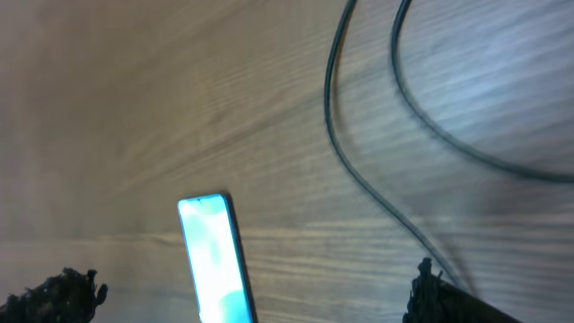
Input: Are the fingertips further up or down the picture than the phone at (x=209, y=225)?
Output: Down.
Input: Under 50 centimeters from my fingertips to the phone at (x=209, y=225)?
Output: Yes.
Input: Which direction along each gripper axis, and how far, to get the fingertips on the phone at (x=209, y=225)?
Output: 4.9 centimeters to the left, then 12.9 centimeters down, then 22.0 centimeters forward.
